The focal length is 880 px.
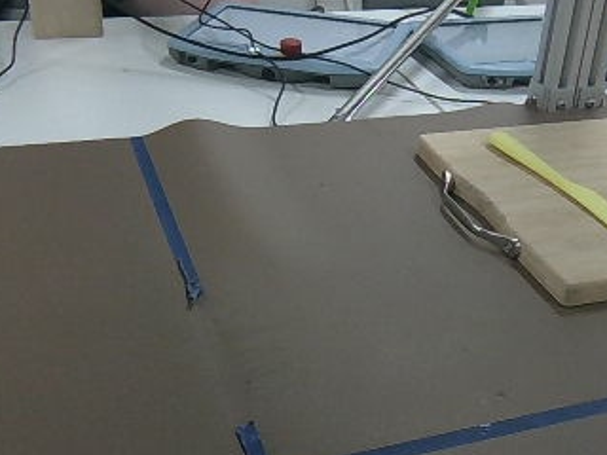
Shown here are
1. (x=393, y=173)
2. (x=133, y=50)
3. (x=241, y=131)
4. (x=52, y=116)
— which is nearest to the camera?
(x=393, y=173)

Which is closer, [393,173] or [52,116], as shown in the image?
[393,173]

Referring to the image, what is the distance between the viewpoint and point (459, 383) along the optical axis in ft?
1.522

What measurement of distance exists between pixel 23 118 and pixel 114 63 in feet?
0.665

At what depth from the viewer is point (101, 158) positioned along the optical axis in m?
0.693

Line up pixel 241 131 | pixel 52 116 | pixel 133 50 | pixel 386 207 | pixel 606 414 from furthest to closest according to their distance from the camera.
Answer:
pixel 133 50, pixel 52 116, pixel 241 131, pixel 386 207, pixel 606 414

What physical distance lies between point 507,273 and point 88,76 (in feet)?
2.418

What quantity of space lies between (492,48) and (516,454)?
0.901m

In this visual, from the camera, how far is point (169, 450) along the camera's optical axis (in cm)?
41.7

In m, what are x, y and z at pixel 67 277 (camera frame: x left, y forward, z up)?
(0.141, 0.546, -0.031)

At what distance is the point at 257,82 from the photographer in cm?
115.1

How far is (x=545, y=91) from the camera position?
793mm

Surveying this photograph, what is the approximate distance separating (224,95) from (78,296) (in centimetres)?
60.8

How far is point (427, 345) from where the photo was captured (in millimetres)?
492

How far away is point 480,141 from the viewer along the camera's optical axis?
70.2 cm

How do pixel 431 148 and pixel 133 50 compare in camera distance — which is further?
pixel 133 50

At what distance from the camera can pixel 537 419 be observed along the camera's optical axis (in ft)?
1.440

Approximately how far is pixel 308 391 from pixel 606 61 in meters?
0.495

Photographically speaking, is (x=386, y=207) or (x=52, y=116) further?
(x=52, y=116)

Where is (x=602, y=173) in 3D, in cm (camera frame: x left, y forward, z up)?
(-22.9, 66.3, 4.2)

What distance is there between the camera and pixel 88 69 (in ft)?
3.834

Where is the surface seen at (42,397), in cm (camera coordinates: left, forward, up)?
(12.9, 45.0, -8.5)

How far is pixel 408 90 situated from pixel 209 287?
0.654 meters
